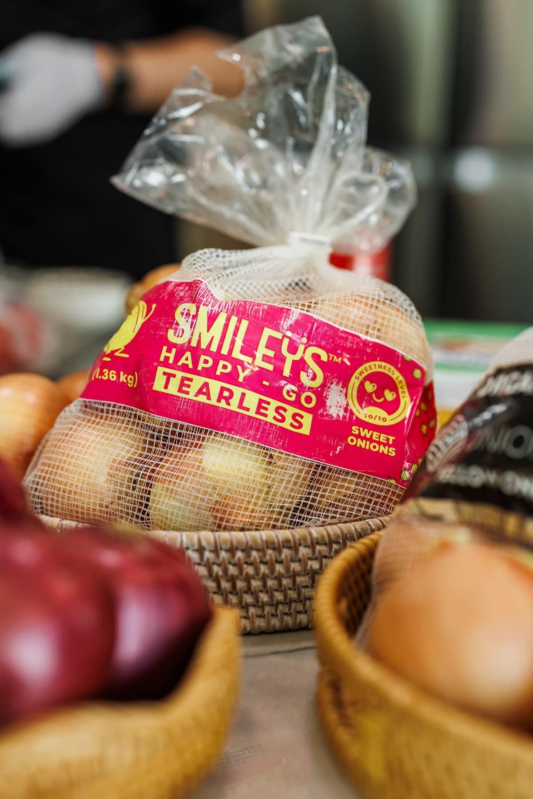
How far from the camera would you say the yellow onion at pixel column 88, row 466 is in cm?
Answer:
70.2 cm
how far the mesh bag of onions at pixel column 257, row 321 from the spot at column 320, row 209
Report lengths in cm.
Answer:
15.3 cm
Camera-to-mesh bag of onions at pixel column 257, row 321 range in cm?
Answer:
69.8 cm
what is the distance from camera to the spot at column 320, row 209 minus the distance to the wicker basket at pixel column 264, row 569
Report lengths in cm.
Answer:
15.8 cm
